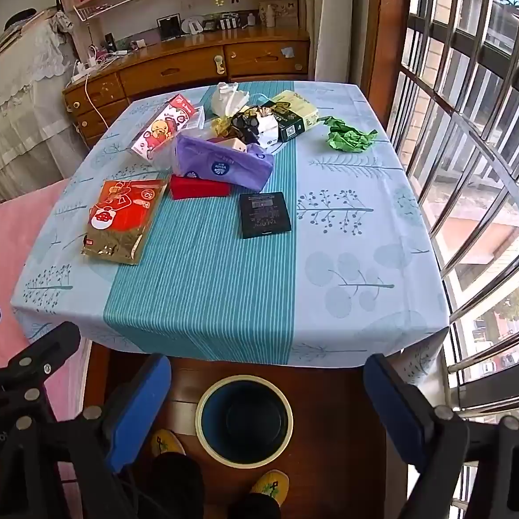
Is the width of the black flat box at (265, 214) smaller than 0.02 m? Answer: No
Relative to the cartoon carton at (163, 127), is the black flat box at (265, 214) on the left or the right in the image? Answer: Right
The round bin at (244, 419) needs to end up where the red box at (200, 186) is; how far left/right, up/down and forward/back should it go by the camera's axes? Measure in meters. Answer: Left 0.012 m, up 0.550 m, back 0.449 m
Tell me whether the round bin at (244, 419) is left or right of the orange snack bag at (123, 218) in the image. Answer: Right
The round bin at (244, 419) doesn't move, so does the orange snack bag at (123, 218) have to travel farther from the camera or closer to the camera to get to it? Answer: Farther
Is the orange snack bag at (123, 218) to the left or right of the purple wrapper in the image? Answer: Left
The purple wrapper is where the round bin at (244, 419) needs to go. Does it have to move closer to the camera or farther from the camera? Answer: Closer
